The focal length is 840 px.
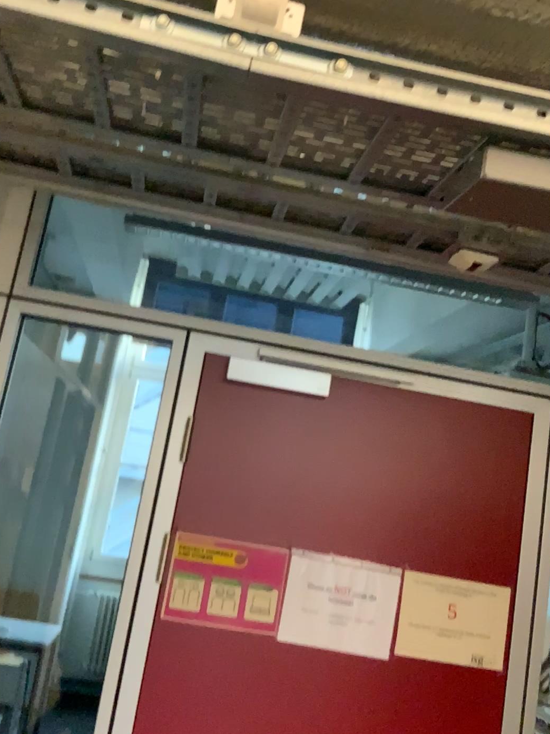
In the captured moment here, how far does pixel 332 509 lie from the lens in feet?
7.46

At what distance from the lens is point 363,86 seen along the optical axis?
1.16 metres

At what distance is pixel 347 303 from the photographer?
3.49 metres

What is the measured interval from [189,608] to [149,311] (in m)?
0.82

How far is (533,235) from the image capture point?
154cm

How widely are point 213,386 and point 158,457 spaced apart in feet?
0.77

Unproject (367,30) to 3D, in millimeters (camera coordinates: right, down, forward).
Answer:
(141, -513, 1256)

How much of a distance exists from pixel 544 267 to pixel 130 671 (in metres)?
1.38

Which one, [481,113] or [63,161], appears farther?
[63,161]

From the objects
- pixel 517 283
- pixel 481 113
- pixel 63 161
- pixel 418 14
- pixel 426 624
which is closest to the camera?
pixel 481 113

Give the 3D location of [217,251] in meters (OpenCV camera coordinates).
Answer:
(-0.24, -0.47, 3.45)

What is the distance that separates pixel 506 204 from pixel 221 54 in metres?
0.50

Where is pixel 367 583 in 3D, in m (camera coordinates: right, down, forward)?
(0.24, 0.57, 2.25)

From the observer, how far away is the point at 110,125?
1.44m

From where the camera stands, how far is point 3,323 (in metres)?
2.19

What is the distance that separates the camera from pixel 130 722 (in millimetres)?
2133

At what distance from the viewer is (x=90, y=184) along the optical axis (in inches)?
71.0

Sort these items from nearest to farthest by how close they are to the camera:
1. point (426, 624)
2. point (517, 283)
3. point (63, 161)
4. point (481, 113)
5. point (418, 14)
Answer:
point (481, 113)
point (418, 14)
point (63, 161)
point (517, 283)
point (426, 624)

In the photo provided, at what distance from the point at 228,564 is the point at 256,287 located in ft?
4.83

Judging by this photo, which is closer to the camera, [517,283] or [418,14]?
[418,14]

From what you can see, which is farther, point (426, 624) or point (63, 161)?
point (426, 624)

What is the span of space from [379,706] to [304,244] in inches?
47.6

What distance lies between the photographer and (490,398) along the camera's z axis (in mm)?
2373
